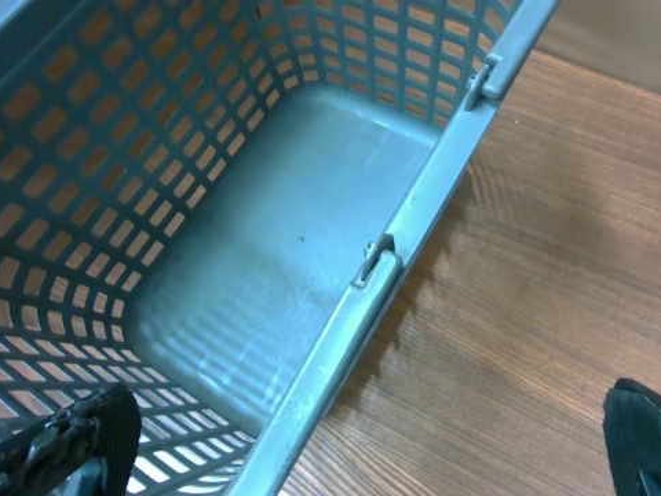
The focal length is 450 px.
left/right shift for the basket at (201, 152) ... 170 millimetres left
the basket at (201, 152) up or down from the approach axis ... down
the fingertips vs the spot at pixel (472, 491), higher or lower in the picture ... higher
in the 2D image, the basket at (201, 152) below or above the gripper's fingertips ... above
